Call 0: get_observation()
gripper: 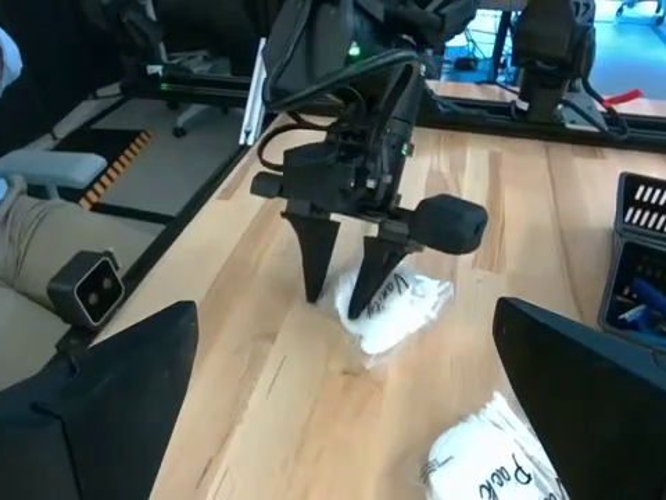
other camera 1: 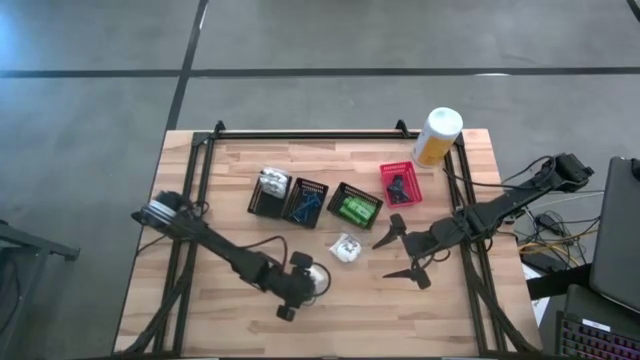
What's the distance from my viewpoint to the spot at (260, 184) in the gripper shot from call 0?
approximately 37.9 cm
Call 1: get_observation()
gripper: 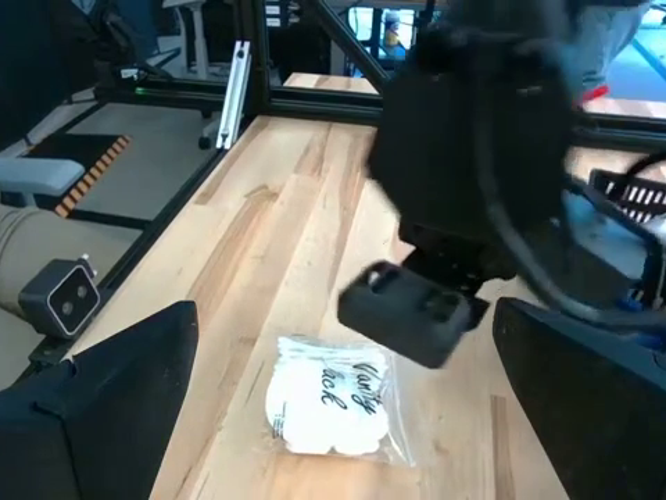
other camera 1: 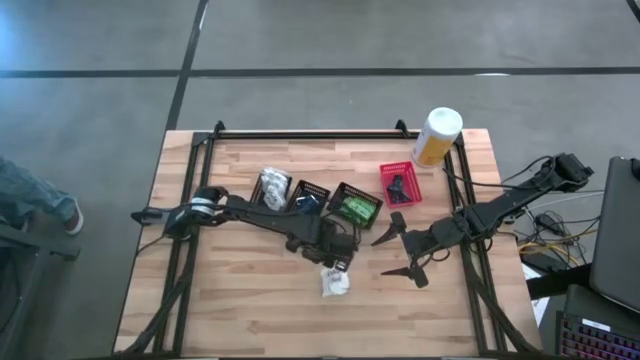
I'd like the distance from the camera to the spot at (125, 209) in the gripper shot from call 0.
approximately 195.9 cm
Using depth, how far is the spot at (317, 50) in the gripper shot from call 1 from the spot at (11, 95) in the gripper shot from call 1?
approximately 186.4 cm
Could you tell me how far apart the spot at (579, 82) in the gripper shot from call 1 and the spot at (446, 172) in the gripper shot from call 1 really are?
approximately 4.2 cm
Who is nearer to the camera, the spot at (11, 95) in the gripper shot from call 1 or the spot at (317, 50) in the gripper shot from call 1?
the spot at (317, 50) in the gripper shot from call 1
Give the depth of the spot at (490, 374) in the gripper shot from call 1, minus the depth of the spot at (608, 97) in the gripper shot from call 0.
-31.3 cm
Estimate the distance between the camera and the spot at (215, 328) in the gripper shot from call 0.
approximately 36.7 cm
